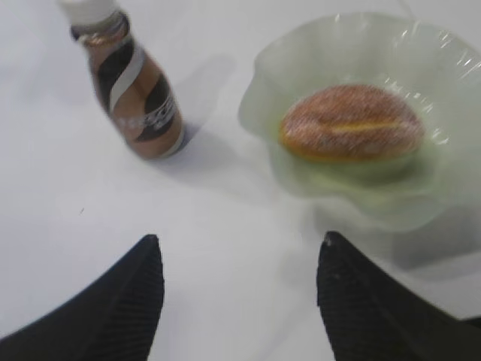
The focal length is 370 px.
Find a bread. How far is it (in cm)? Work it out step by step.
Position in the image: (344, 123)
Edge pixels: (282, 123), (421, 123)
Apparent size = 421 - 282 = 139 px
Real size: about 11.1 cm
Distance = focal length * real size / apparent size = 370 * 11.1 / 139 = 29.5 cm
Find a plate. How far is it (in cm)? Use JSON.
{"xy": [418, 60], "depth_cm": 34.3}
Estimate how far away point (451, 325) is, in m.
0.069
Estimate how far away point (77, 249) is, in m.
0.304
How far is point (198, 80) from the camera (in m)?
0.389
